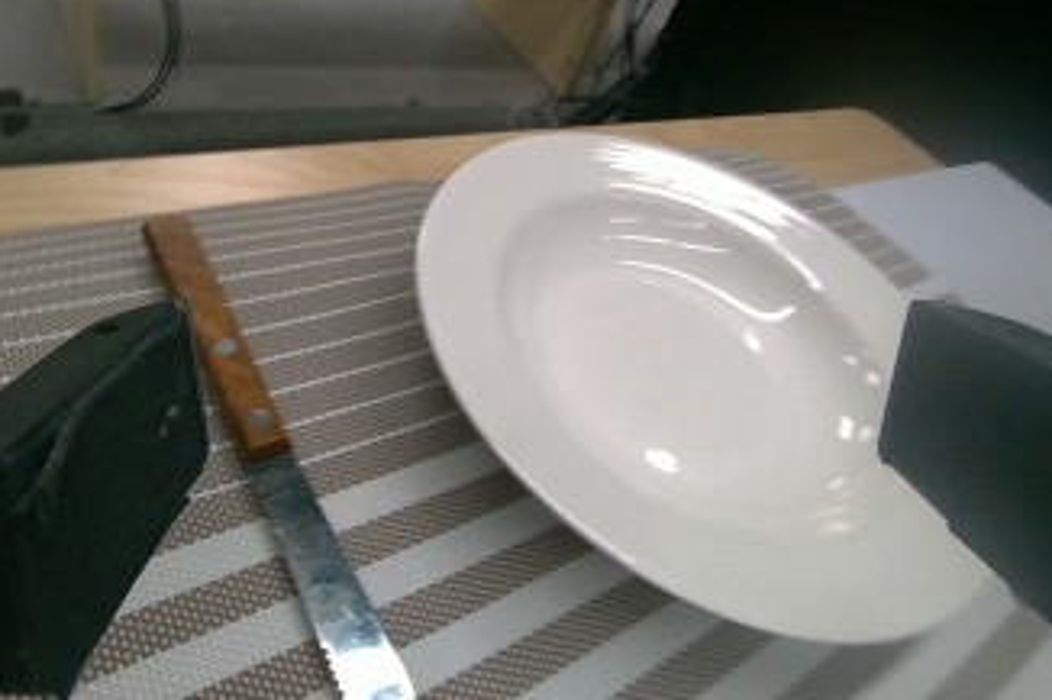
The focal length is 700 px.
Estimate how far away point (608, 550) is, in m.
0.168
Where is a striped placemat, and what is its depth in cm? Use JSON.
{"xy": [517, 617], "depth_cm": 18.5}
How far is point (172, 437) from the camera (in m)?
0.082
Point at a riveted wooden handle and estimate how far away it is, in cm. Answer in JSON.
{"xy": [169, 240], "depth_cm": 23.0}
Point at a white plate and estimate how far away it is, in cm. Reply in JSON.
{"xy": [666, 324], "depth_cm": 27.7}
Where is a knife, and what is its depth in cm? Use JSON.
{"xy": [359, 656], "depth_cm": 16.6}
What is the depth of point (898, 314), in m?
0.279
